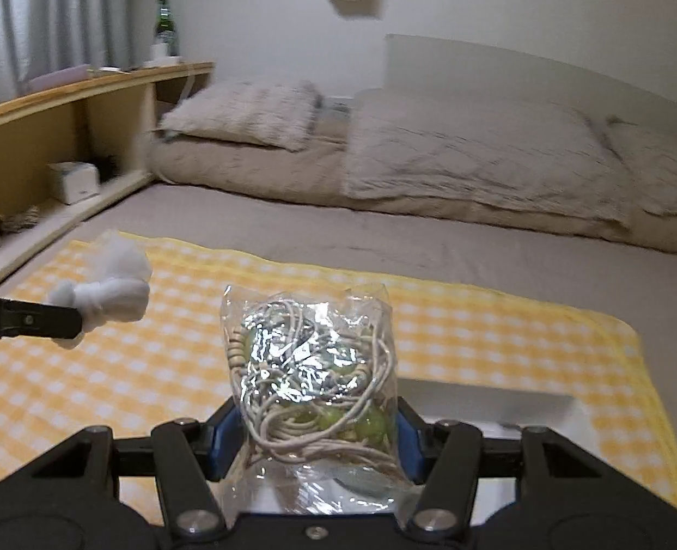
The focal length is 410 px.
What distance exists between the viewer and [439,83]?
3.599ft

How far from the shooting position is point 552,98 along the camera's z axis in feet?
3.388

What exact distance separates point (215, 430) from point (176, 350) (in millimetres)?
420

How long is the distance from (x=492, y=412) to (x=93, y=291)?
1.229 ft

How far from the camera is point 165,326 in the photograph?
516 mm

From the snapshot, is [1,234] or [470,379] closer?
[470,379]

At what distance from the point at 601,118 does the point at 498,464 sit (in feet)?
4.405

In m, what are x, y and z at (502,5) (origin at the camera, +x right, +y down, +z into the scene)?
(0.487, -0.804, 0.930)

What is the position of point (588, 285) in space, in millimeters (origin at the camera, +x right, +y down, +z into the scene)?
(460, 11, 644)

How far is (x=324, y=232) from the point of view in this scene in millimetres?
797

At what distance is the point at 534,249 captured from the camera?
75.7 cm

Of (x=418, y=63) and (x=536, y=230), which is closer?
(x=536, y=230)

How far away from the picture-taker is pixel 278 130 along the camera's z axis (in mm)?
940

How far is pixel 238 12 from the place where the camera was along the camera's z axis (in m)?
1.080

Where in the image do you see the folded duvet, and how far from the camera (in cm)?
(475, 165), 85.9 cm

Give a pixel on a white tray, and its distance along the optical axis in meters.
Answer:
(502, 400), 0.376 meters

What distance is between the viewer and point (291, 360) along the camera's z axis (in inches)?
5.34

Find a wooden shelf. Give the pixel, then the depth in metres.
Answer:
(39, 105), 0.566 metres

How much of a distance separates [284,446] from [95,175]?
0.960 m

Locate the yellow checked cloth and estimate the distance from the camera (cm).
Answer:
(39, 389), 37.4 cm

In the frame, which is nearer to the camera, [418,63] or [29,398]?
[29,398]
